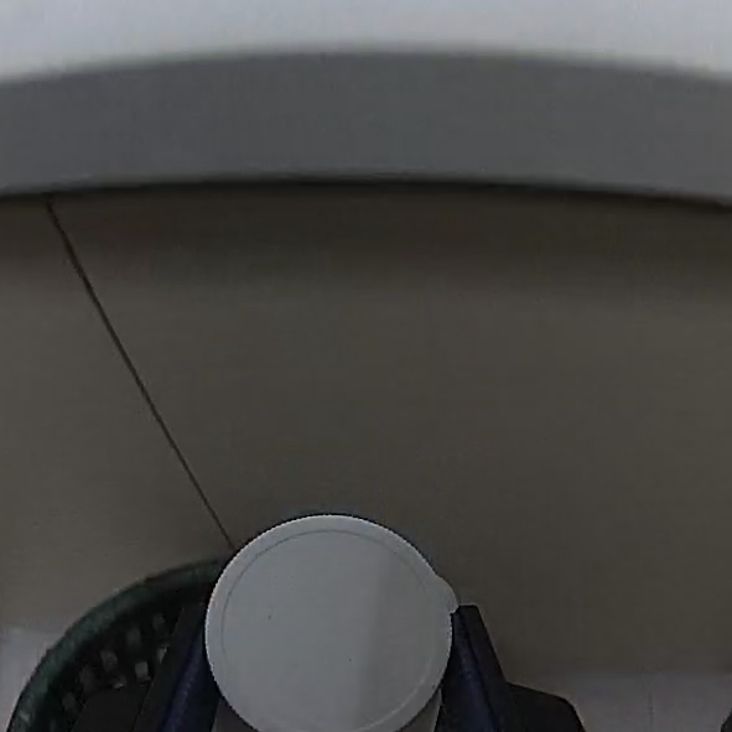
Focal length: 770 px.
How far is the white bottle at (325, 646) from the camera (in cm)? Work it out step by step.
Real size: about 3.6 cm
Edges: (205, 622), (444, 670)
Size in pixels = sqrt((444 - 205)^2 + (670 - 622)^2) = 244 px
Depth = focal length * real size / size in pixels = 770 * 3.6 / 244 = 11.4 cm
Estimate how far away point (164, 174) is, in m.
0.178
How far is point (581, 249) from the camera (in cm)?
21.0
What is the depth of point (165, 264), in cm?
24.1
